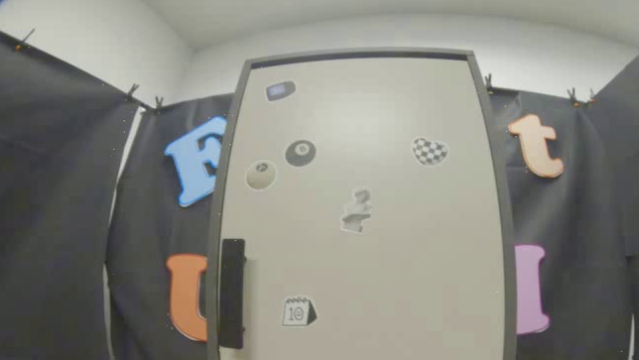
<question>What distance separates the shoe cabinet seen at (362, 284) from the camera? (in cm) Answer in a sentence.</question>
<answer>It's 39 cm away.</answer>
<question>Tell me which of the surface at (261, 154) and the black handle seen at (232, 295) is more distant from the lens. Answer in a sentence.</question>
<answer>The farther one is the surface at (261, 154).</answer>
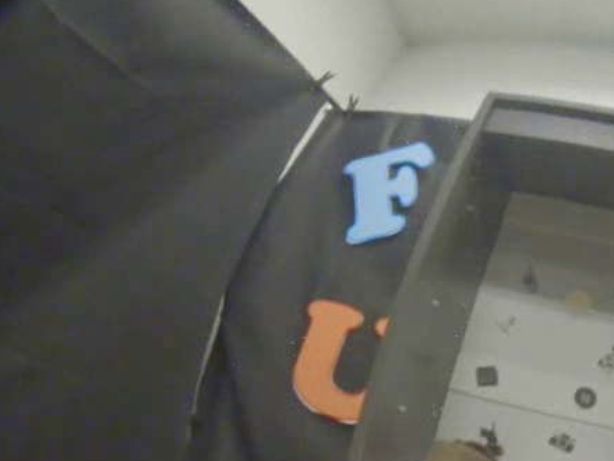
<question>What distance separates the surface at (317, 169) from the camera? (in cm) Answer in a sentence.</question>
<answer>It's 144 cm away.</answer>
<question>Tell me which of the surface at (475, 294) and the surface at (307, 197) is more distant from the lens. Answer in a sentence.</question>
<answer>The farther one is the surface at (307, 197).</answer>
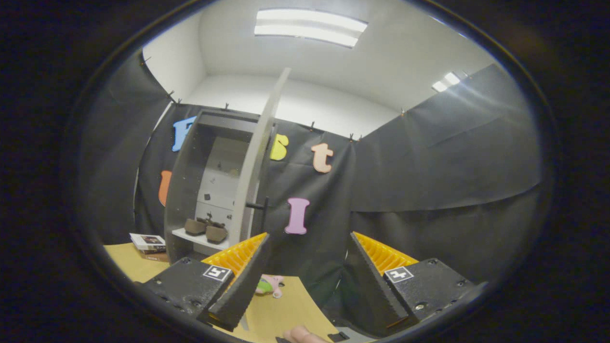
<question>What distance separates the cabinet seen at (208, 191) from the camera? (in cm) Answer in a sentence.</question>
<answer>It's 73 cm away.</answer>
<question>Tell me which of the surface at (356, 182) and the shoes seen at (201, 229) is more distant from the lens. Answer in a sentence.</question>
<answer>The farther one is the surface at (356, 182).</answer>
